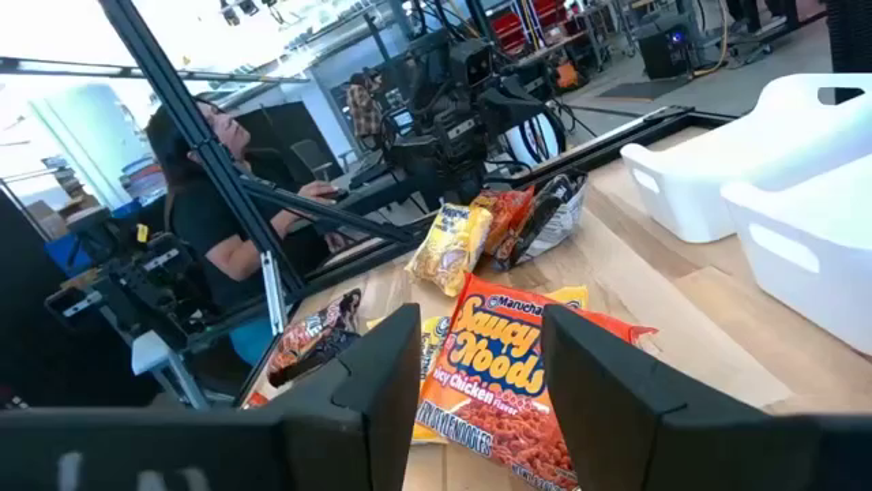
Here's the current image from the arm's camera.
| the yellow packet @ (443, 261) lateral position vs fingertips | left by 13 millimetres |
| forward fingertip travel left to the yellow packet @ (443, 261) | 413 millimetres |
